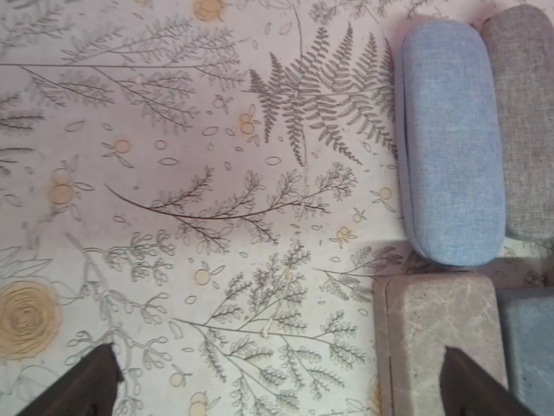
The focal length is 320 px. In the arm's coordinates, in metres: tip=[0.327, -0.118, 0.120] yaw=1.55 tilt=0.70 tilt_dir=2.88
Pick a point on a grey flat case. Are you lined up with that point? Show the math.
Grey flat case: pixel (411, 315)
Going straight down, the gripper lands at: (252, 300)
Gap right in the image ≈ 0.088 m
Gap up in the image ≈ -0.005 m
Image right, in the arm's axes = (cos(yaw), sin(yaw)) = (cos(1.55), sin(1.55)) = (0.021, 1.000)
Image up, in the arm's axes = (-sin(yaw), cos(yaw)) = (-1.000, 0.021)
Move = gap right × image right + gap up × image up = 0.088 × (0.021, 1.000) + (-0.005) × (-1.000, 0.021) = (0.007, 0.088) m
Goal = tip + move = (0.327, -0.118) + (0.007, 0.088) = (0.334, -0.030) m
Length of the move = √(0.007² + 0.088²) = 0.088 m
Lined up (within 0.02 m)? 0.088 ≥ 0.02, so no
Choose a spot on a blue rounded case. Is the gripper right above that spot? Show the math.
Blue rounded case: pixel (455, 142)
Going straight down, the gripper lands at: (252, 300)
Gap right in the image ≈ 0.123 m
Gap up in the image ≈ 0.091 m
Image right, in the arm's axes = (cos(yaw), sin(yaw)) = (cos(1.55), sin(1.55)) = (0.021, 1.000)
Image up, in the arm's axes = (-sin(yaw), cos(yaw)) = (-1.000, 0.021)
Move = gap right × image right + gap up × image up = 0.123 × (0.021, 1.000) + 0.091 × (-1.000, 0.021) = (-0.088, 0.125) m
Goal = tip + move = (0.327, -0.118) + (-0.088, 0.125) = (0.239, 0.007) m
Length of the move = √((-0.088)² + 0.125²) = 0.153 m
Lined up (within 0.02 m)? 0.153 ≥ 0.02, so no
